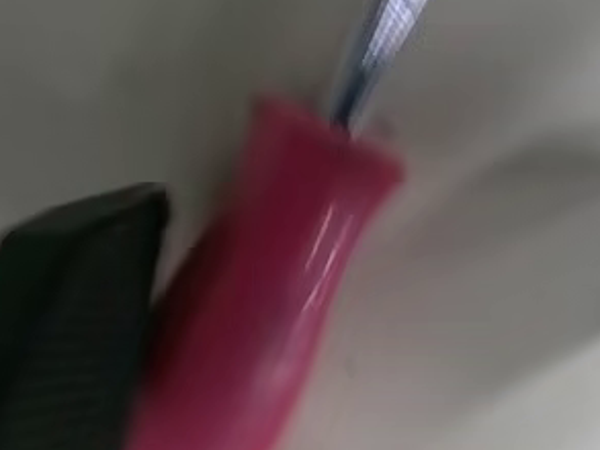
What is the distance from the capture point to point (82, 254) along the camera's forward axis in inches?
2.90

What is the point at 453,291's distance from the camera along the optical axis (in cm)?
10.3

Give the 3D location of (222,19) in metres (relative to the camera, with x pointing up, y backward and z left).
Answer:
(0.023, -0.090, 0.009)

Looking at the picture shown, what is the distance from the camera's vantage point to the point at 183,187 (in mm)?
95

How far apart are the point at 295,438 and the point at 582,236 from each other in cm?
4.5

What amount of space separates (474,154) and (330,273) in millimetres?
23

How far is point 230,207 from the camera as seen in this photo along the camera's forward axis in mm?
96

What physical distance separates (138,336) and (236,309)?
0.035ft

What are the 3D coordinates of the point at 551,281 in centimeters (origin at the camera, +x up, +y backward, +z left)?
(-0.7, -10.4, -3.2)

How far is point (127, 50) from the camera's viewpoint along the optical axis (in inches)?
3.62

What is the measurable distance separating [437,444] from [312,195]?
1.58 inches

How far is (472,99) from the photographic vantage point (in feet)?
0.315

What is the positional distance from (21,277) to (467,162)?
2.10 inches

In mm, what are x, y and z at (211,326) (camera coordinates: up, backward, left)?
(-11, -93, 10)

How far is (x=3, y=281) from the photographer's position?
69 millimetres

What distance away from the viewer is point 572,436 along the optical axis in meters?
0.109

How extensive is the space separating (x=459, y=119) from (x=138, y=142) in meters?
0.038

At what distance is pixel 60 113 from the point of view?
0.308 ft
